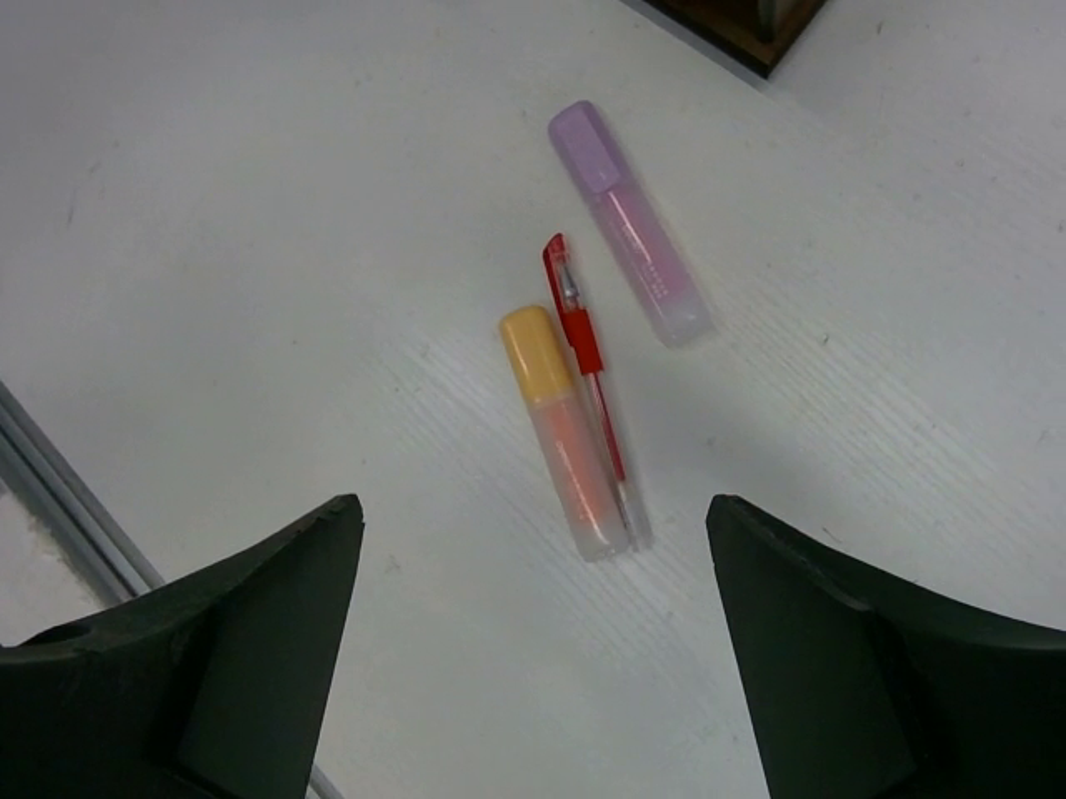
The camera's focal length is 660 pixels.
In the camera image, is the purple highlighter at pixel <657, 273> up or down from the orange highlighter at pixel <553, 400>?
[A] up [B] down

A

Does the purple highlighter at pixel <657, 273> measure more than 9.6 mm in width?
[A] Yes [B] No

A

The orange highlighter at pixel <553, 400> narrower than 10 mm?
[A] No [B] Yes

A

